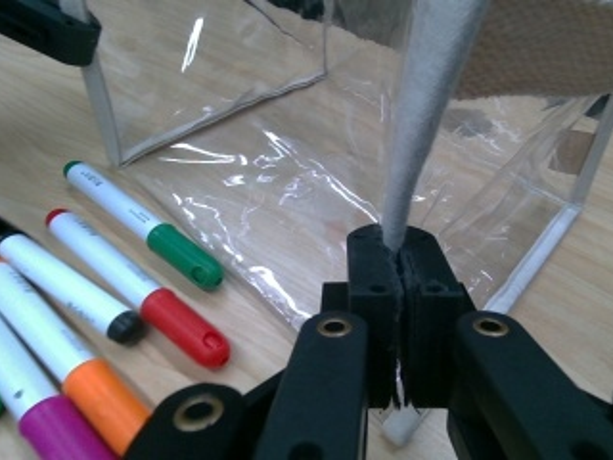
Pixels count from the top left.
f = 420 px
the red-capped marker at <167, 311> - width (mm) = 14
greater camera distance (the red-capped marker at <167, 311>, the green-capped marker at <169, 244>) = green-capped marker
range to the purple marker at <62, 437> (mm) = 148
